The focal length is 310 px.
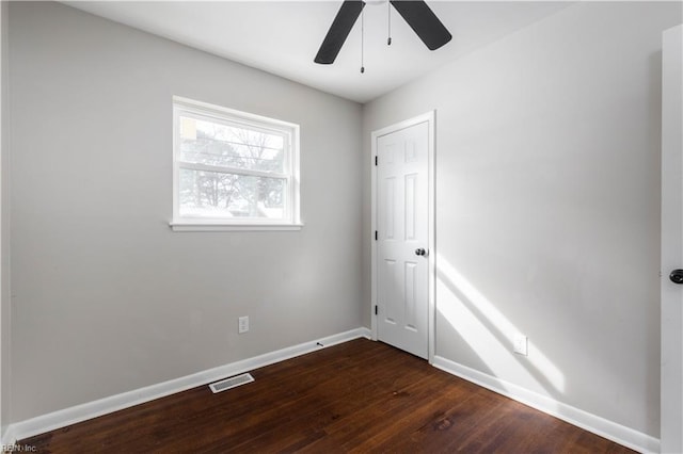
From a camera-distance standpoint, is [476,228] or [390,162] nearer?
[476,228]

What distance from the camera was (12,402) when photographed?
1772mm

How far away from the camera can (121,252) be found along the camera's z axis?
6.85ft

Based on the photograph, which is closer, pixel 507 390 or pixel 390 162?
pixel 507 390

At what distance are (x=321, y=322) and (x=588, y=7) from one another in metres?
3.11

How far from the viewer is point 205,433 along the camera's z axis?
1.83 metres

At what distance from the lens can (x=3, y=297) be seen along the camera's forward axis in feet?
5.48

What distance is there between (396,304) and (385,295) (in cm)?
17

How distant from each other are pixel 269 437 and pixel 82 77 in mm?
2493

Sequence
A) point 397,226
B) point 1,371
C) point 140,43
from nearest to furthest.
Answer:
point 1,371 → point 140,43 → point 397,226

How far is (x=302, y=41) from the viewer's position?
2.28 meters

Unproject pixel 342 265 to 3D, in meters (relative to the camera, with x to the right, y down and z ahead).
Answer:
(0.01, 0.42, 3.32)

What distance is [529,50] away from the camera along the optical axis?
2135 millimetres

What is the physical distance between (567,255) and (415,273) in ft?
4.00

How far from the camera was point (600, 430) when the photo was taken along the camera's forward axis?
181cm

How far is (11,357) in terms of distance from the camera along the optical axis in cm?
178

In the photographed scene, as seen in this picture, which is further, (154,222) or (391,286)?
(391,286)

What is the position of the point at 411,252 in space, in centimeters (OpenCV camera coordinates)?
(66, 24, 294)

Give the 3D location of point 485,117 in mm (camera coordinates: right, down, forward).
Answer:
(1102, -840, 2387)

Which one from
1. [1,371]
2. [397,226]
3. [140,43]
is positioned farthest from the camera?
[397,226]

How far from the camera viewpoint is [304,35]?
222cm

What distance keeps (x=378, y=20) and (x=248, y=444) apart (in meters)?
2.71

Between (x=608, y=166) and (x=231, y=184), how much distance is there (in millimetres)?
2623
